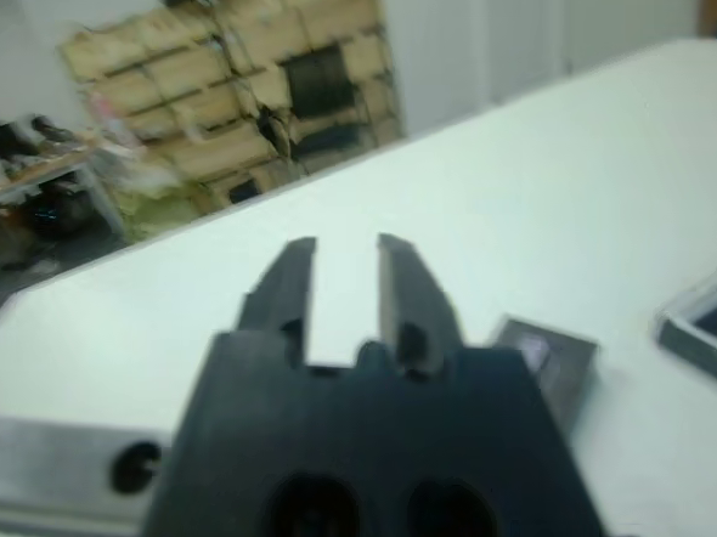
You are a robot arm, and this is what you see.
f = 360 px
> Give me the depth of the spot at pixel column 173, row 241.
57.8 cm
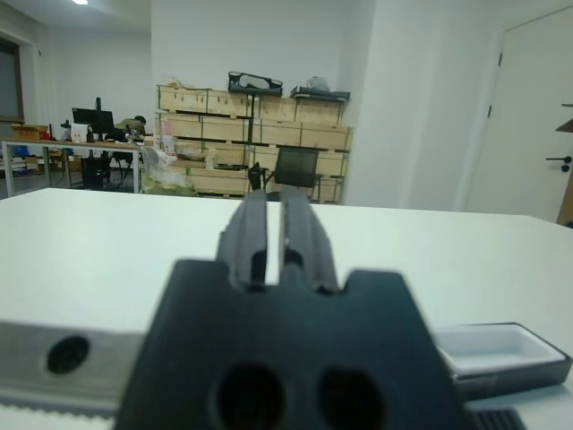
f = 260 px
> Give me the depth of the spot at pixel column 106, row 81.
366.5 cm
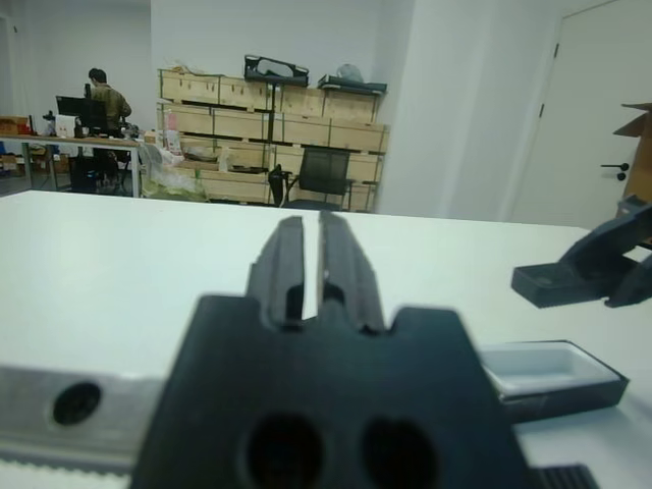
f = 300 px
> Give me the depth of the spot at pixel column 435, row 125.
253.7 cm
